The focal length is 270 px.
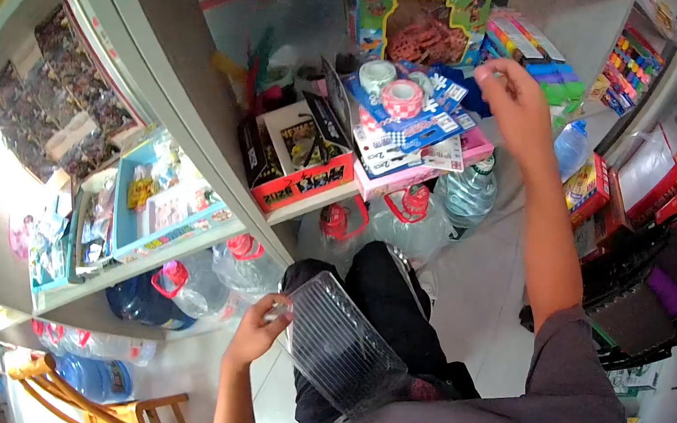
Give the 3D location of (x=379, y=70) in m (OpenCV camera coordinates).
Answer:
(0.056, -0.189, 0.329)

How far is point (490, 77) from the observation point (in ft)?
0.78

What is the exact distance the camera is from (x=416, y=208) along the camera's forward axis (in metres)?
0.73

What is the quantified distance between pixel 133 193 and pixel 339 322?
481 mm

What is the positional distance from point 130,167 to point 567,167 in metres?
1.56

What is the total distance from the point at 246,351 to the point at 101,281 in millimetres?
309

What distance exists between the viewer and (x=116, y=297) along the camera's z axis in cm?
62.1

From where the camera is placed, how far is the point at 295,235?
835mm

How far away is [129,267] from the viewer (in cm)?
38.0

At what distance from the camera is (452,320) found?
101.4cm

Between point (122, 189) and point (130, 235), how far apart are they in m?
0.10

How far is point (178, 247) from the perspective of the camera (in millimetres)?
391

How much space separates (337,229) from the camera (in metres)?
0.73

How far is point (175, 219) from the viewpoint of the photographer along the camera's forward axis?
1.279 feet

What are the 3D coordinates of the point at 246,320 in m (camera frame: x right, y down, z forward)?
(-0.144, 0.171, 0.391)

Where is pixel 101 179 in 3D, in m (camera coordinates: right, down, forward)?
(-0.484, -0.071, 0.402)
